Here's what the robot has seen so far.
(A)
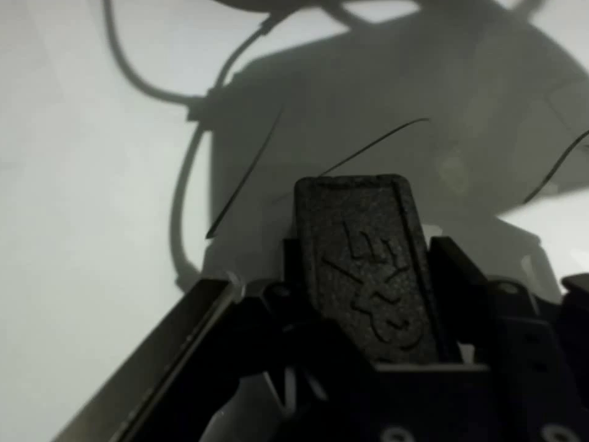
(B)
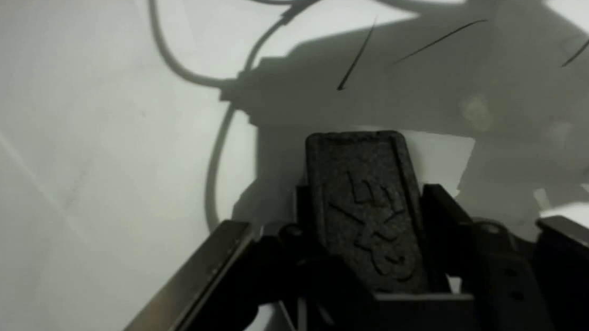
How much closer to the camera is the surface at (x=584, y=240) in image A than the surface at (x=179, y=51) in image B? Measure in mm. 102mm.
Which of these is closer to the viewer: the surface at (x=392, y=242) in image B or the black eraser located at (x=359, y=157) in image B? The surface at (x=392, y=242) in image B.
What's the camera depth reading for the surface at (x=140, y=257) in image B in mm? 230mm.
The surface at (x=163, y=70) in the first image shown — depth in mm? 293mm.
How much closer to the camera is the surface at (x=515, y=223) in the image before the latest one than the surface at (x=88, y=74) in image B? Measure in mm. 85mm.
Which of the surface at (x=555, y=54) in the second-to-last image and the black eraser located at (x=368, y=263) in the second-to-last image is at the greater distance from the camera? The surface at (x=555, y=54) in the second-to-last image.
